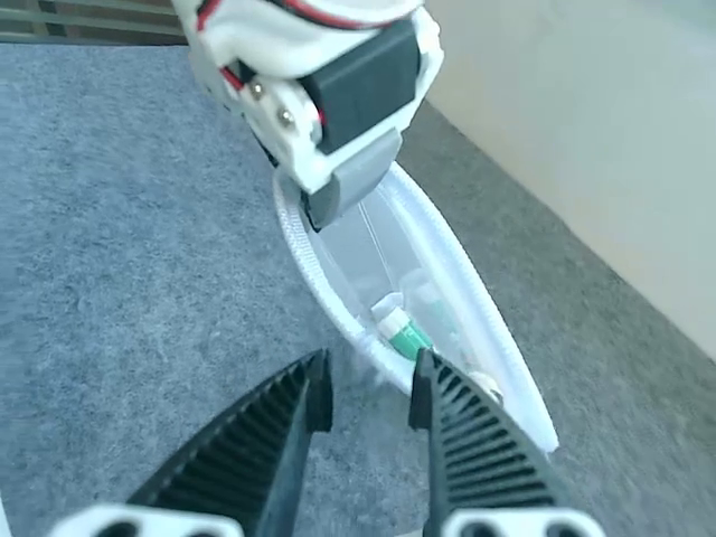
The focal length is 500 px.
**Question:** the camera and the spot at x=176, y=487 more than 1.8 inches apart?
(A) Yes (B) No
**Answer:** (A)

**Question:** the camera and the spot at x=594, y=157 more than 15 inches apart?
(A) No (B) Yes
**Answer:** (B)

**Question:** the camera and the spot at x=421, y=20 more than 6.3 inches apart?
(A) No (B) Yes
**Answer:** (A)

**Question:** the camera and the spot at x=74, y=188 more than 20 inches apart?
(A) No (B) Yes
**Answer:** (A)

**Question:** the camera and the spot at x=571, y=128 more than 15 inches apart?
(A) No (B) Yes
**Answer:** (B)

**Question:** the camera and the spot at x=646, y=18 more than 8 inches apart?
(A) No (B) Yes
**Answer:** (B)

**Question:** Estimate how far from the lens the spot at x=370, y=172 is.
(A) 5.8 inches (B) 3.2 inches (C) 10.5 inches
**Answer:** (A)

